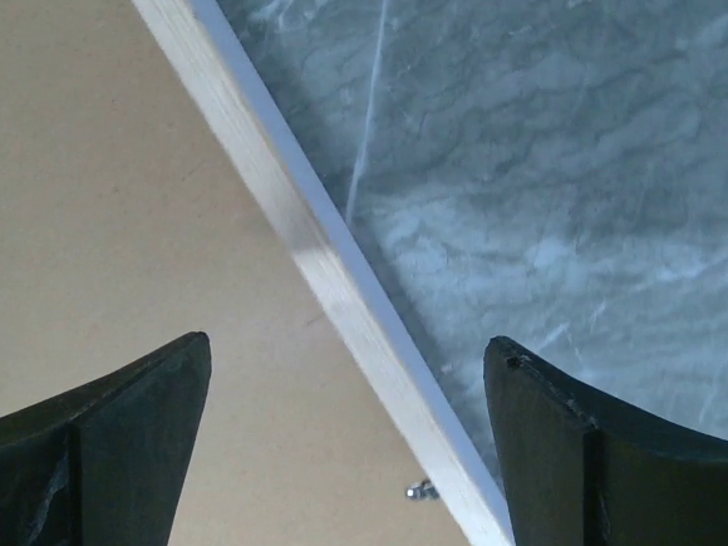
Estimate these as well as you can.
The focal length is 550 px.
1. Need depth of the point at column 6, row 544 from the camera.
67mm
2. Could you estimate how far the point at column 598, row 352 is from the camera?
194mm
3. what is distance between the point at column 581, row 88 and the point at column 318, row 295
107mm
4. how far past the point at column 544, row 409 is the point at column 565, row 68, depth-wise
64mm
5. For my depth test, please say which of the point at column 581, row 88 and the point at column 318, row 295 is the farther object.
the point at column 318, row 295
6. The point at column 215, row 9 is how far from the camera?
170mm
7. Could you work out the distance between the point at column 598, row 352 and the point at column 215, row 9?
173mm
